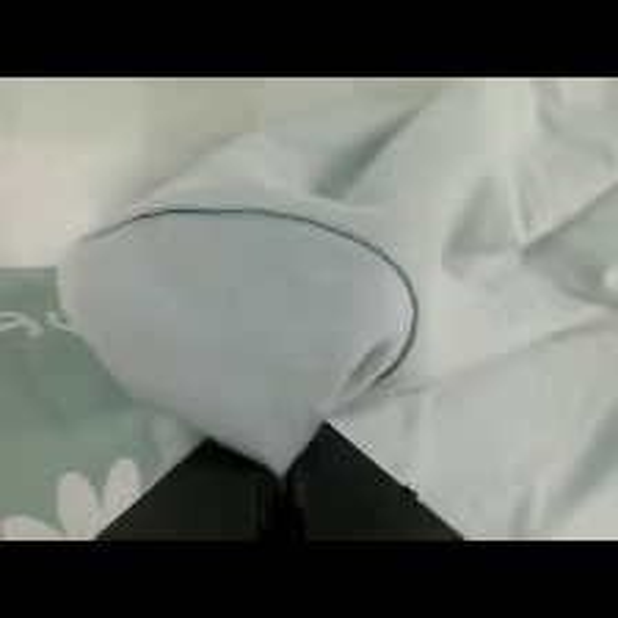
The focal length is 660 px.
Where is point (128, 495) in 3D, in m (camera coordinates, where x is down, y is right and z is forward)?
(0.066, -0.060, 0.250)

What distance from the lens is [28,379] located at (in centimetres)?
22.1

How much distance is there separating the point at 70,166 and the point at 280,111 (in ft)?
0.26

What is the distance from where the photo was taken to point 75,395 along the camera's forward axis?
0.756 ft

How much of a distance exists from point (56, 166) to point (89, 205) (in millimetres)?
16

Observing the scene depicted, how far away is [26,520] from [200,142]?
146 mm

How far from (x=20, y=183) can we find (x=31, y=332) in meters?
0.05

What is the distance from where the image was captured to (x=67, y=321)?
0.725 feet

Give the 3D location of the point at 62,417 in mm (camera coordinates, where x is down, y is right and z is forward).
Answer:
(34, -78, 230)

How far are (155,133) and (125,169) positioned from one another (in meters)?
0.02

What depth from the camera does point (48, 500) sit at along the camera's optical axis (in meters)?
0.24

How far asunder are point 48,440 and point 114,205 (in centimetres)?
8.4

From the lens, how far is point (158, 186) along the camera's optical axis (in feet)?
0.74

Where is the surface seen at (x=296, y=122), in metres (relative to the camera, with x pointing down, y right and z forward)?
(-0.073, 0.003, 0.245)

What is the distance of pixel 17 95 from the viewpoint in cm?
19.7

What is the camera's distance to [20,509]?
231mm

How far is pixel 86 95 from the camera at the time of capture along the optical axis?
0.679ft

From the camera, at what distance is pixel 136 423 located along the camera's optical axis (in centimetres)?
24.4
